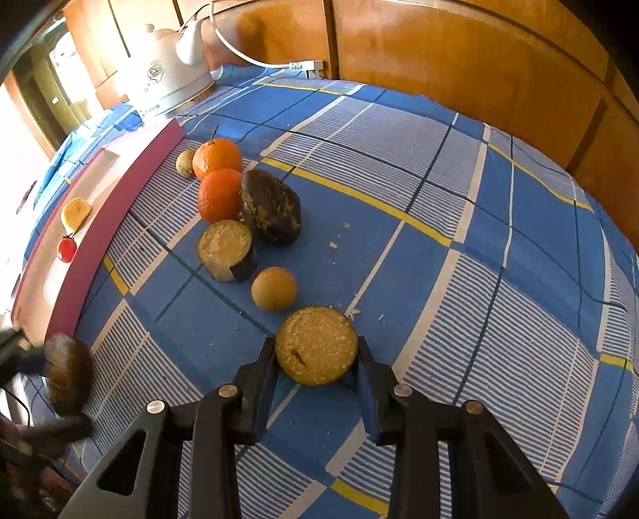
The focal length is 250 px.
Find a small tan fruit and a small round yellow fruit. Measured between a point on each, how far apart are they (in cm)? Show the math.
Small tan fruit: pixel (185, 163), depth ~ 17.6 cm
Small round yellow fruit: pixel (274, 294), depth ~ 12.1 cm
Offset across the image ~ 14.3 cm
Depth offset = 17.6 - 12.1 = 5.5 cm
Distance = sqrt(offset across the image**2 + depth offset**2) = sqrt(14.3**2 + 5.5**2) = 15.3 cm
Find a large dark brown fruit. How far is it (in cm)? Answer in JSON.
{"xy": [272, 208], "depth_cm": 12.2}
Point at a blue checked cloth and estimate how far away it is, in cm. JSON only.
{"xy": [459, 248], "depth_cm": 14.0}
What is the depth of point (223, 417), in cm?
6.3
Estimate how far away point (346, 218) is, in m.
0.16
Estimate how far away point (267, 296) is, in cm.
12.1
